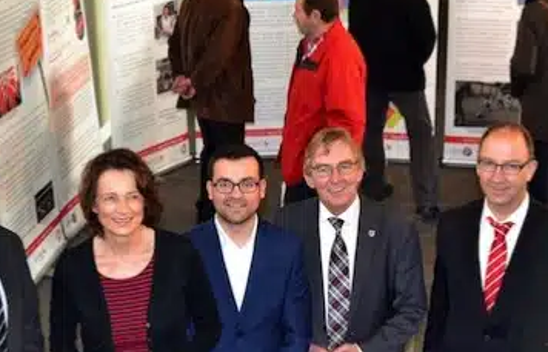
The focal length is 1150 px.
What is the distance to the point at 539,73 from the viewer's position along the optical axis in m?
6.85

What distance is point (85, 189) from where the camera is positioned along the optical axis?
3543 mm

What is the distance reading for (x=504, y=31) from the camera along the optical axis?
8.26 m

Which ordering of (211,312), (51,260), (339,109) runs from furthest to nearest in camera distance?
1. (51,260)
2. (339,109)
3. (211,312)

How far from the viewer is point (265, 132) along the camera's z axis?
29.1ft

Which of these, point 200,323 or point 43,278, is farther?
point 43,278

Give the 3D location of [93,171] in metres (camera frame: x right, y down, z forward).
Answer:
(-0.56, -0.01, 3.53)

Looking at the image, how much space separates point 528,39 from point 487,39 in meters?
1.58

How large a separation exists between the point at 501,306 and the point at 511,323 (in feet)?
0.38

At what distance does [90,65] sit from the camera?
7495 mm

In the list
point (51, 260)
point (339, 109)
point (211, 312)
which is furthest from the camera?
point (51, 260)

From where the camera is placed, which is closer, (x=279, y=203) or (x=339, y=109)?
(x=339, y=109)

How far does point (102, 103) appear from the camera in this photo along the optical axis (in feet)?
26.9

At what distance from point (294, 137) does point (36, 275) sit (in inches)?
72.0

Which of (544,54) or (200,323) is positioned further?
(544,54)

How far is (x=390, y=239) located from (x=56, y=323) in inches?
43.3

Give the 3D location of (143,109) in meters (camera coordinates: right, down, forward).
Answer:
(-0.93, -0.47, 8.21)

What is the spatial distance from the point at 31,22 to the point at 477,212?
3610 millimetres

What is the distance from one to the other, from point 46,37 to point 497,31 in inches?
131

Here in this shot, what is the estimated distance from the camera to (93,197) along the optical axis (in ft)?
11.5

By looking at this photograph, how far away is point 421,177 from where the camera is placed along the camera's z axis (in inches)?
301

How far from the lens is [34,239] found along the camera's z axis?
262 inches

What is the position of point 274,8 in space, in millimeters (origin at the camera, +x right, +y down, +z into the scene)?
(6, -1238, 8519)
